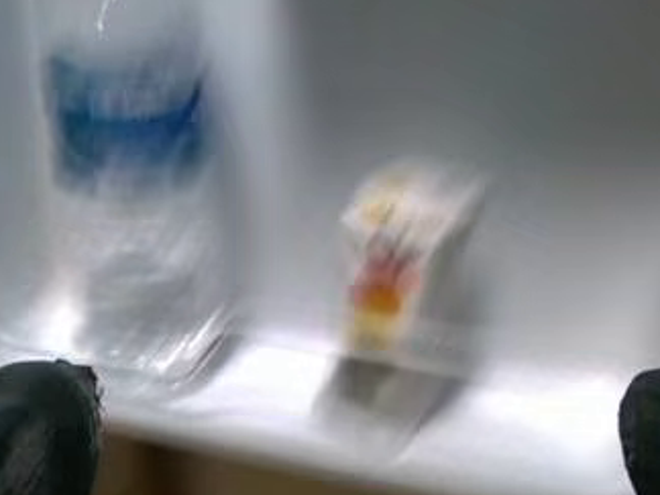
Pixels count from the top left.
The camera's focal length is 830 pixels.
Q: Need the farther of the spot at [467, 398] and the spot at [406, 284] from the camera.
A: the spot at [467, 398]
Q: Need the farther of the spot at [658, 296] and the spot at [19, 131] from the camera.
A: the spot at [19, 131]
Q: depth from camera for the spot at [312, 434]
Use cm.
A: 34.2 centimeters
Q: Measure how far the spot at [477, 284] and the spot at [658, 296] are from each other. Use cm.
A: 7.2 centimeters
Q: Quick one: depth of the spot at [308, 66] (cm)?
A: 34.2 centimeters
Q: Work out how far the spot at [477, 284] is from the camera's viewpoint. Use cm.
A: 35.2 centimeters
Q: Give an estimate of the distance between the spot at [19, 131] and the spot at [312, 434]. Use cm.
A: 18.8 centimeters
